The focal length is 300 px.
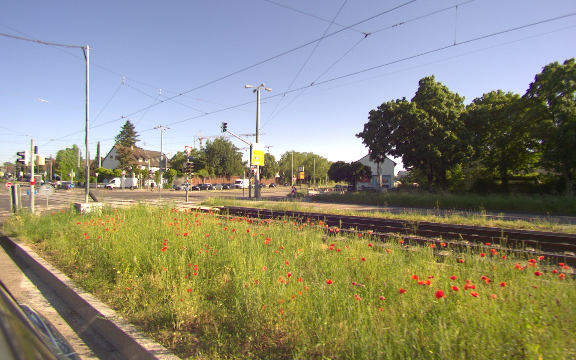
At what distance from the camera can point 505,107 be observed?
3406 centimetres

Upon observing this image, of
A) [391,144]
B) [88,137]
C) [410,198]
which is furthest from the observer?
[391,144]

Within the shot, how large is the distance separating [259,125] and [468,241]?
96.6 ft

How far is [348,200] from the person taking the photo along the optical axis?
3035cm

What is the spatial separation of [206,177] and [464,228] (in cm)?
7525

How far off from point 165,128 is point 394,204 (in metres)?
48.8

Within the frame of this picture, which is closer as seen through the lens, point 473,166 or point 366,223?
point 366,223

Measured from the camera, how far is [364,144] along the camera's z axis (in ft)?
103

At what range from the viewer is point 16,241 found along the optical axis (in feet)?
22.8

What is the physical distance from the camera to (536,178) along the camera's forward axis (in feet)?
111

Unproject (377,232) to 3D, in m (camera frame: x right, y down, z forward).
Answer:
(3.00, 1.65, 9.54)

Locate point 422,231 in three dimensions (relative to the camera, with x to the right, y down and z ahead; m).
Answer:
(4.06, 1.48, 8.76)

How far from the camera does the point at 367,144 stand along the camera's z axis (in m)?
30.2

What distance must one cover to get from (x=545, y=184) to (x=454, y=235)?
1290 inches

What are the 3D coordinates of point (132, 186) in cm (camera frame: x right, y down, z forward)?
(-2682, 125, 5315)

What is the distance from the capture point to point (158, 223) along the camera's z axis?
8713 millimetres

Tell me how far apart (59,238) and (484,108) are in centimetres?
3895

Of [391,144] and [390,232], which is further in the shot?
[391,144]

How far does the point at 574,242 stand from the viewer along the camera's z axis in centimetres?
771

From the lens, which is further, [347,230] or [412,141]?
[412,141]

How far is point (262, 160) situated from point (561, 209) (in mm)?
25929

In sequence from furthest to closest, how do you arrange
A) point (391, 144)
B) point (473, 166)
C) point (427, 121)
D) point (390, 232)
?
point (473, 166)
point (391, 144)
point (427, 121)
point (390, 232)

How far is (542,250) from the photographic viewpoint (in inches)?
270
